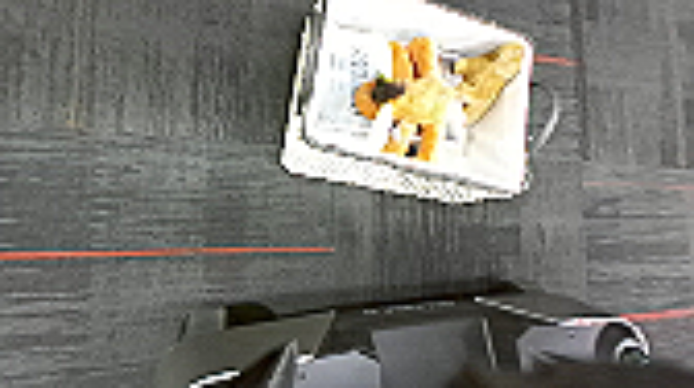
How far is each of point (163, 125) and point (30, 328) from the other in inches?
14.17

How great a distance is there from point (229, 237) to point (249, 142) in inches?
6.77

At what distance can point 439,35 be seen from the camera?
65.2cm

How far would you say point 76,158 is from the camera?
0.576 meters

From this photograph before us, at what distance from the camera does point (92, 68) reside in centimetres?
59.3

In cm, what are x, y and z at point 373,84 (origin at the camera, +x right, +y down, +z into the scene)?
(4.9, -18.6, 57.4)

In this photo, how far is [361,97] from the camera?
579mm

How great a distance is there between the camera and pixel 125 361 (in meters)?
0.575

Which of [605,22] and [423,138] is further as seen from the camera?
[605,22]

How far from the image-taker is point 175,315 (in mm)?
602

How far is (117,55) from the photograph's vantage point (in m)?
0.606

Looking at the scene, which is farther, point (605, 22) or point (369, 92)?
point (605, 22)

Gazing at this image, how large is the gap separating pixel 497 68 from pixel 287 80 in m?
0.377

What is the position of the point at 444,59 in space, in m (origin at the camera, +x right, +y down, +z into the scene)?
(0.190, -0.270, 0.689)

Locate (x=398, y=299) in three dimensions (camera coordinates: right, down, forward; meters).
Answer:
(0.111, 0.187, 0.726)

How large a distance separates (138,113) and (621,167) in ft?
3.621

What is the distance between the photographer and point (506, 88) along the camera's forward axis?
674mm

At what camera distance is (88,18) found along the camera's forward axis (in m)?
0.598

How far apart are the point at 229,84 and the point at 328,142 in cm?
25.9

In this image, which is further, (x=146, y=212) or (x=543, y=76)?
(x=543, y=76)

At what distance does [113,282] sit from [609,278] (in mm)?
1063
